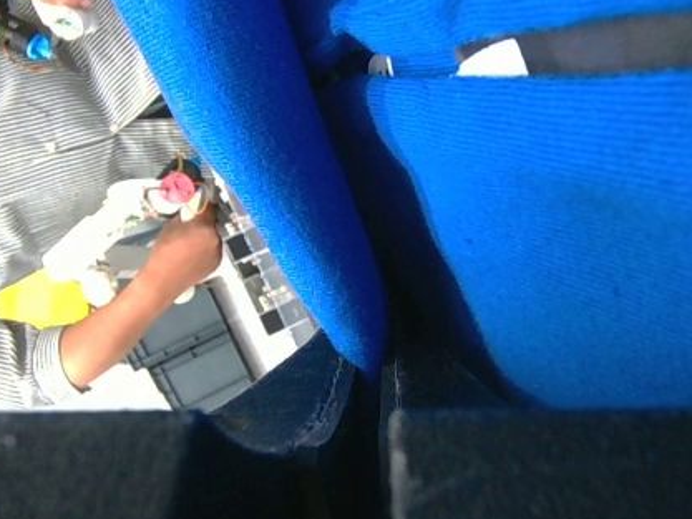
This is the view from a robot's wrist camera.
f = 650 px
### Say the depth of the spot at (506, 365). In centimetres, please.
10.5

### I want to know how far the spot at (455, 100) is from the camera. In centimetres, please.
8.4

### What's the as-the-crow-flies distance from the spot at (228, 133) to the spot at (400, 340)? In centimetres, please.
4.4

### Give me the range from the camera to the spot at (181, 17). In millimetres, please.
93

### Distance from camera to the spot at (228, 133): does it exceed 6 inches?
No

